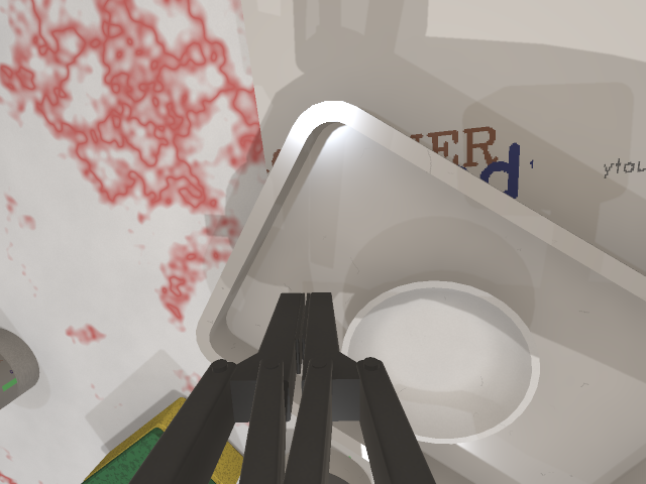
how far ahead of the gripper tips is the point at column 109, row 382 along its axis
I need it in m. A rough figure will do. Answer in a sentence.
Measured along the approach axis, the fingertips are short of the point at column 109, row 382 by 0.05 m.

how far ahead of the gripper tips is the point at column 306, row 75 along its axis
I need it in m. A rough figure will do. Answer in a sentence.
Measured along the approach axis, the fingertips are short of the point at column 306, row 75 by 0.02 m.

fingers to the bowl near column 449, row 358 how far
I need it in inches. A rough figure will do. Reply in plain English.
Straight-line range from the fingertips to the bowl near column 449, row 358: 3 in.

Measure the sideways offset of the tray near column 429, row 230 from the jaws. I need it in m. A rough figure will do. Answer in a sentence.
The left/right displacement of the tray near column 429, row 230 relative to the tool tip is 0.05 m right.

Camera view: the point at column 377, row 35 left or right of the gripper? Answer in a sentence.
The side of the gripper that the point at column 377, row 35 is on is the right.

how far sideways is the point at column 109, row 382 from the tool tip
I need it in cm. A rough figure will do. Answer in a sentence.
Laterally, the point at column 109, row 382 lies away from the gripper tips by 13 cm left.

